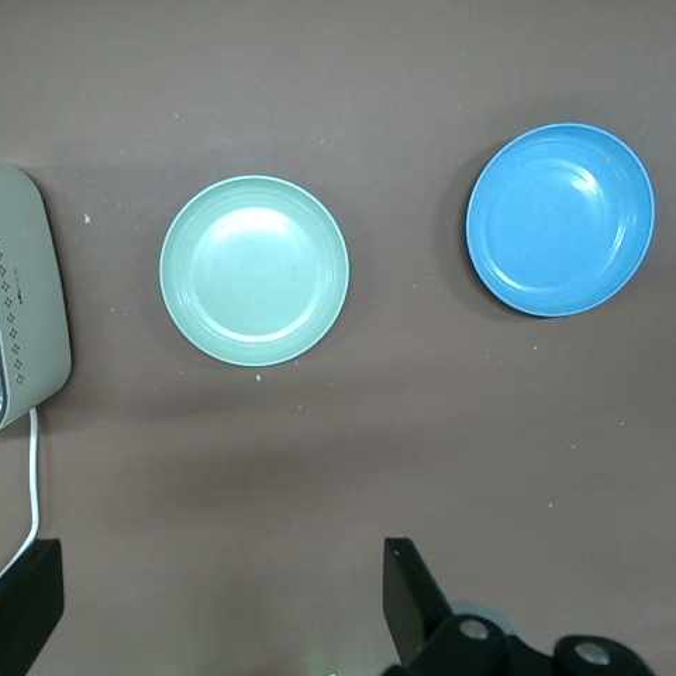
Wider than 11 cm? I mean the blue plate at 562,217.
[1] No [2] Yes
2

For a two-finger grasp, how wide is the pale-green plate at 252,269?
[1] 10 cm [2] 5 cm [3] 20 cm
3

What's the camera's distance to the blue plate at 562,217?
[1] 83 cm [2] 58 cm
2

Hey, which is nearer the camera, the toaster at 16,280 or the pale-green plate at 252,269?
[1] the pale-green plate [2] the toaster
2

